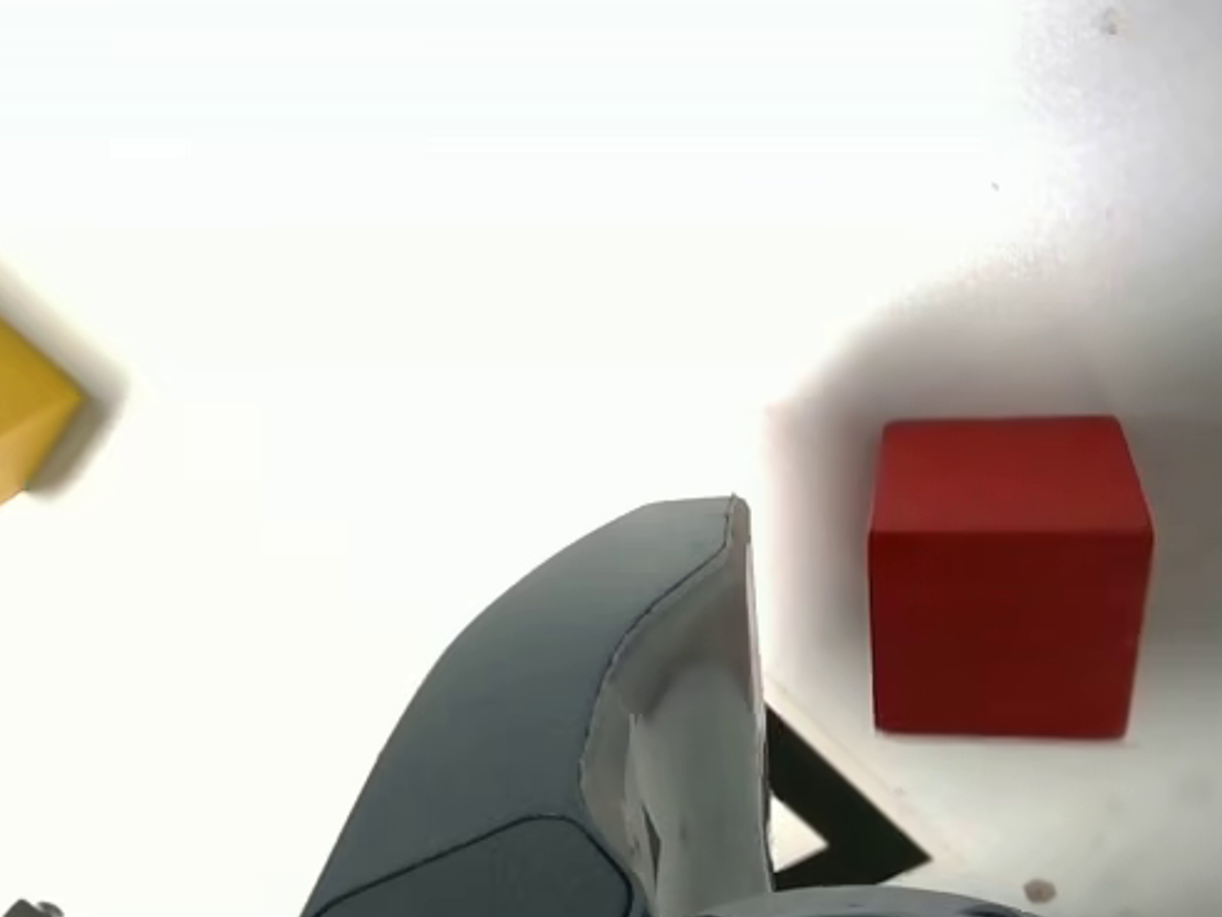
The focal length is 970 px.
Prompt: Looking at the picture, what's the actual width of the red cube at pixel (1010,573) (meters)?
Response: 0.040 meters

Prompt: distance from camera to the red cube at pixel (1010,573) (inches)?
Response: 5.6 inches

